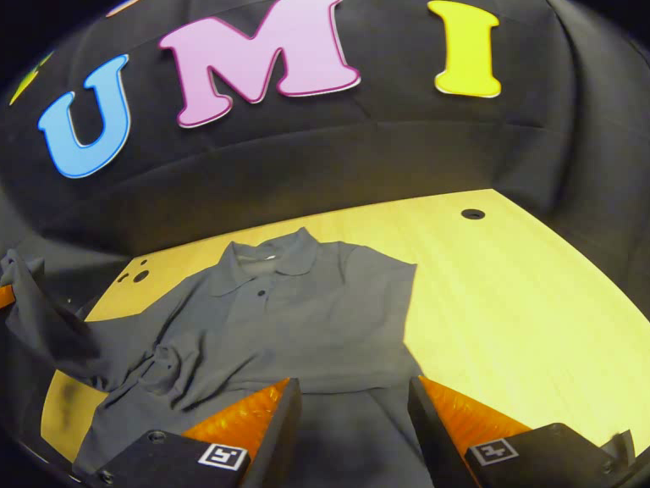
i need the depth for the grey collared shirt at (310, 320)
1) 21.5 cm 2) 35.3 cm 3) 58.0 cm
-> 2
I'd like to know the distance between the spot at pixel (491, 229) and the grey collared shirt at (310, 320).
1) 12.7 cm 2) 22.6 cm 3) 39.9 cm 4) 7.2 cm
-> 3
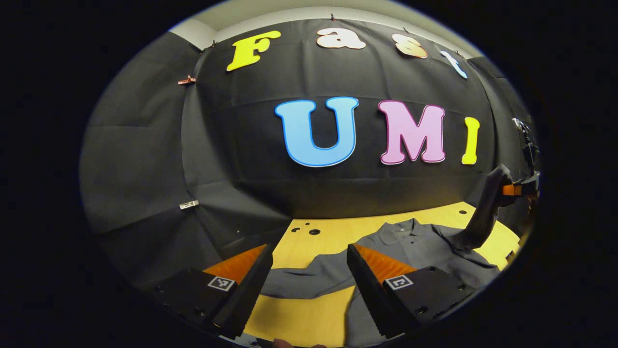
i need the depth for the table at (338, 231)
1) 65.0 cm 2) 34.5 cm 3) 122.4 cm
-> 1
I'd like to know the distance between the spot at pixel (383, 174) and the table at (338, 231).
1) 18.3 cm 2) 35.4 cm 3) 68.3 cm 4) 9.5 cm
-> 2
